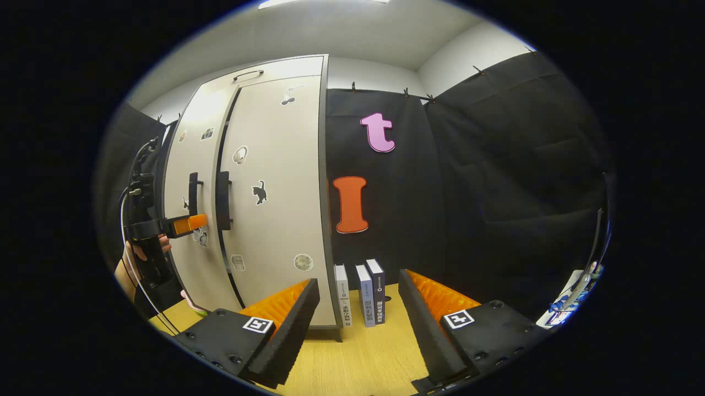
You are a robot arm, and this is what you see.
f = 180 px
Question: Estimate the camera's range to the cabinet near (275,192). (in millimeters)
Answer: 366 millimeters

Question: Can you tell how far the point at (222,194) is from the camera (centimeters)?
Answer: 30.7 centimeters

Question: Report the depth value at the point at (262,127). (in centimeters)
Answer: 36.0 centimeters

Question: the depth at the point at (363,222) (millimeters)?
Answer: 950 millimeters

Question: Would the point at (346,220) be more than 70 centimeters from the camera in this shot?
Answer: yes

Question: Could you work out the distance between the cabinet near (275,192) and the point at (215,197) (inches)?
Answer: 5.7 inches

